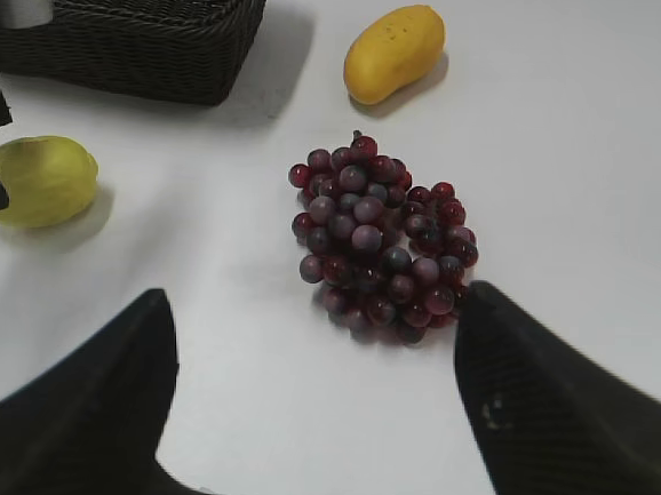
Seen from the camera, the mango lies at a depth of 16.5 in.
Lengthwise, the mango comes in at around 3.6 in.
The width across the mango works out to 2.2 in.
The basket is at a depth of 15.2 in.
